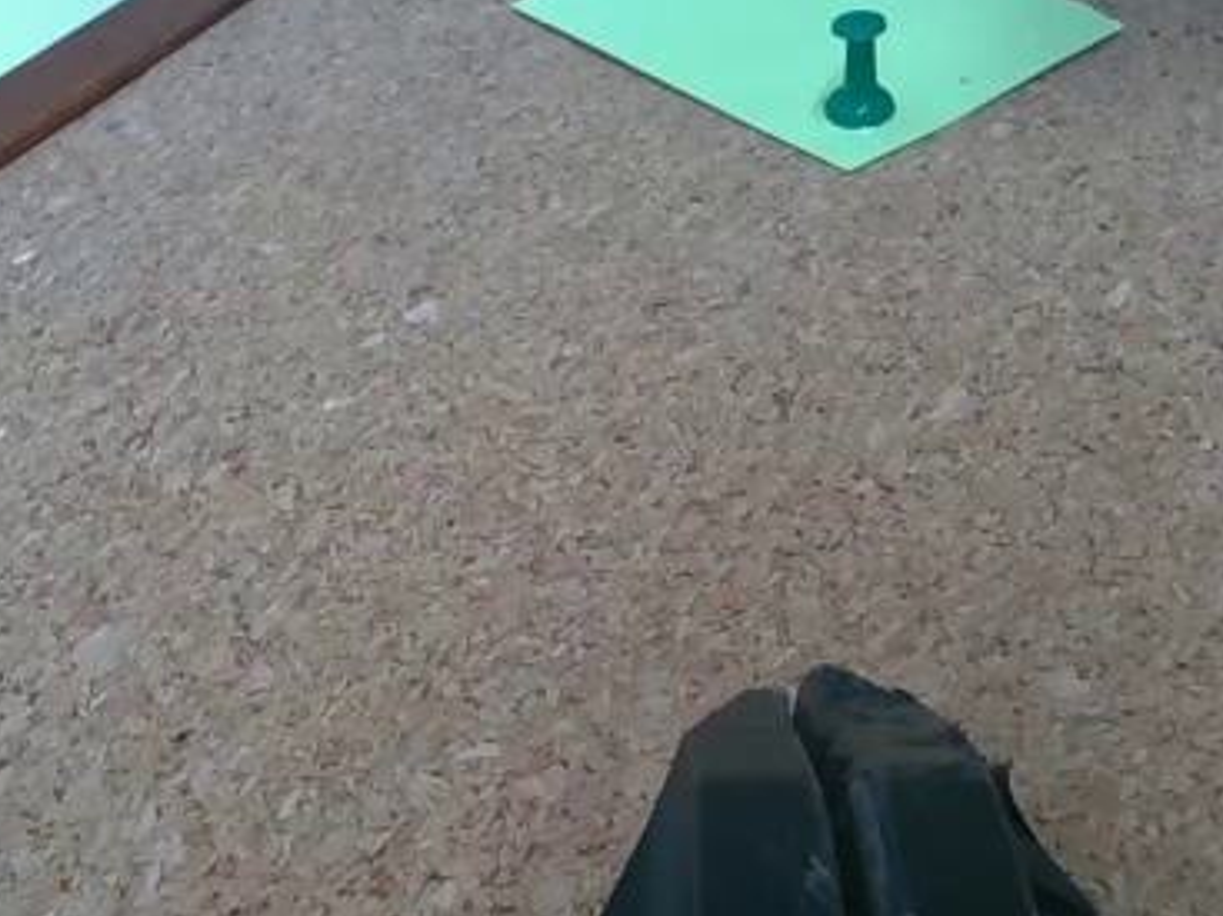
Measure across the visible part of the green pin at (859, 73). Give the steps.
Actual size ≈ 1.5 cm
Opposite edges: (859, 11), (859, 128)
Size in the image = 128 − 11 = 117 px
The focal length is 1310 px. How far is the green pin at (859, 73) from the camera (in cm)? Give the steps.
Depth = focal length × actual size ÷ size in the image = 1310 × 1.5 ÷ 117 = 16.8 cm
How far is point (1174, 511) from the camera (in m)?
0.12
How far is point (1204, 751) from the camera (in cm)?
10.3
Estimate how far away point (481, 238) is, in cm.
15.8
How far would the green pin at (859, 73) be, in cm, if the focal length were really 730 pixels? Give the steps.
Depth = focal length × actual size ÷ size in the image = 730 × 1.5 ÷ 117 = 9.4 cm
